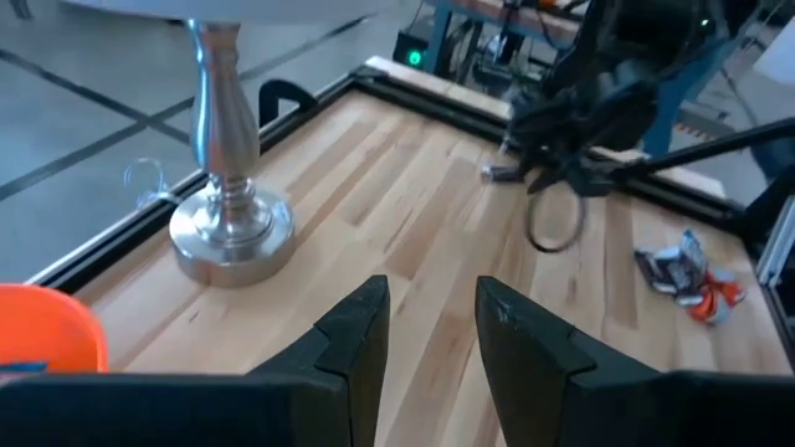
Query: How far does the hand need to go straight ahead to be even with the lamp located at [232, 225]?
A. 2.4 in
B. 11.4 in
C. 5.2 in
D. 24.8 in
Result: B
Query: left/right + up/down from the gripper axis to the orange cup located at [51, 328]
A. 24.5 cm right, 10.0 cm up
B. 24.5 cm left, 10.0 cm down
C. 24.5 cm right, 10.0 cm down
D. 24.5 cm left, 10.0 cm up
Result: B
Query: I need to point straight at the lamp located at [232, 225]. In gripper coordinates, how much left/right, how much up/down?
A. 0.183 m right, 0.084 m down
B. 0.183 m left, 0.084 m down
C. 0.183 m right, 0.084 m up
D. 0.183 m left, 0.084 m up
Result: B
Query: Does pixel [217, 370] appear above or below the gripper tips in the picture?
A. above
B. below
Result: B
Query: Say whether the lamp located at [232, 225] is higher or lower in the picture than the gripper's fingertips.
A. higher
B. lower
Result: A
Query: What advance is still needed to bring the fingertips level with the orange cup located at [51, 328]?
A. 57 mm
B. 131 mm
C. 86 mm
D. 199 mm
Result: B
